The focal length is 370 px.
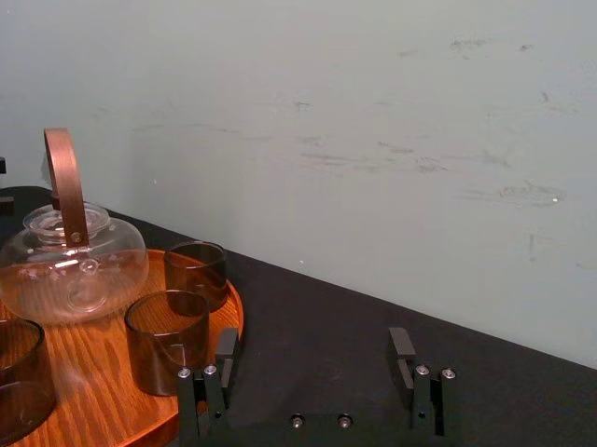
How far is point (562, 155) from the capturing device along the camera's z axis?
32.5cm

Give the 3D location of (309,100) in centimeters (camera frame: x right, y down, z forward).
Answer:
(1.0, -15.5, 44.1)

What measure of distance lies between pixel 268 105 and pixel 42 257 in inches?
11.98

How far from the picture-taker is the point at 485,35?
1.080 ft

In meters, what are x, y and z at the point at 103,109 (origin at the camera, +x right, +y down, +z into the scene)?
(-0.356, -0.217, 0.658)

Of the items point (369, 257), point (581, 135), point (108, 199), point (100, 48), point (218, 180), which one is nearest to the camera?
point (581, 135)

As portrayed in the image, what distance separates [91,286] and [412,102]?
37.1 cm

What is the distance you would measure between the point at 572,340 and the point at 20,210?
868 millimetres

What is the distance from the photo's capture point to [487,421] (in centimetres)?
28.5

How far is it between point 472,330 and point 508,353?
0.142ft

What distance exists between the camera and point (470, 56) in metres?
0.340

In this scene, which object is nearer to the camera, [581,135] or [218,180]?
[581,135]

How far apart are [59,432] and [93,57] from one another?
0.611 m

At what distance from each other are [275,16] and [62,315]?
0.399 metres

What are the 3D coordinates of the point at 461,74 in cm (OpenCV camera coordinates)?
(15.4, -14.8, 34.9)

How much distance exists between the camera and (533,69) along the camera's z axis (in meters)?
0.318

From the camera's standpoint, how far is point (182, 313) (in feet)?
1.115

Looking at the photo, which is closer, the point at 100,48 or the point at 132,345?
the point at 132,345

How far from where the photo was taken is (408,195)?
16.12 inches

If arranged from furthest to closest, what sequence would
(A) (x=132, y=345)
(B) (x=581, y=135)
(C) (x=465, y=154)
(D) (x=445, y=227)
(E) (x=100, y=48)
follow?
1. (E) (x=100, y=48)
2. (D) (x=445, y=227)
3. (C) (x=465, y=154)
4. (B) (x=581, y=135)
5. (A) (x=132, y=345)

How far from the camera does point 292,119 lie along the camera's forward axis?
1.511 ft

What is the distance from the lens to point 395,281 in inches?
17.53

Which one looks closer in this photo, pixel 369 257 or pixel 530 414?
pixel 530 414
